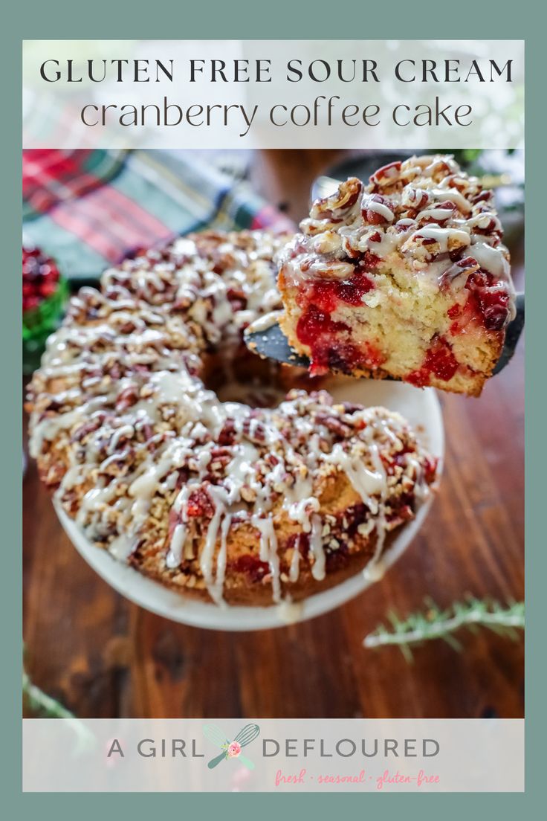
To fit around the cake server at (283,349), the fingers should spread 63 mm.
The distance from the camera to the rosemary sprig at (447,623) is 577 mm.
The breadth of the bundt-shaped cake is about 196 mm.
Seen from the camera, of the cake slice and the bundt-shaped cake the further one is the bundt-shaped cake.
Edge to edge, the cake slice spans 93 mm.
Between the white cake stand and the blurred bowl of cranberries, the one lying at greater depth is the blurred bowl of cranberries.
